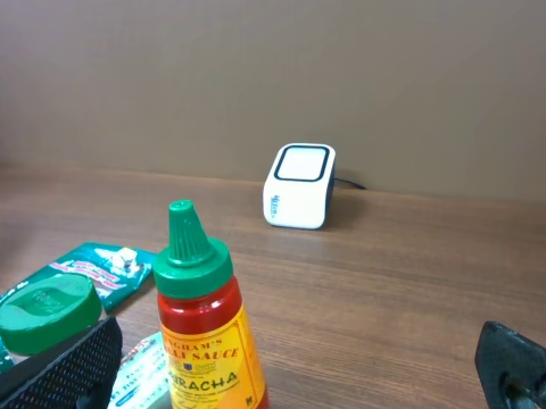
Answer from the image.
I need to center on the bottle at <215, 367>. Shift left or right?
Left
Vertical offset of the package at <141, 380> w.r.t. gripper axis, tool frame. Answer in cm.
15.2 centimeters down
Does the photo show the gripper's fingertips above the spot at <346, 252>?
No
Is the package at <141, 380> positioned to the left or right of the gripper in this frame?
Left
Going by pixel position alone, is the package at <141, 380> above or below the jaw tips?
Below
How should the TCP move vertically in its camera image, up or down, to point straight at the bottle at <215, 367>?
Down
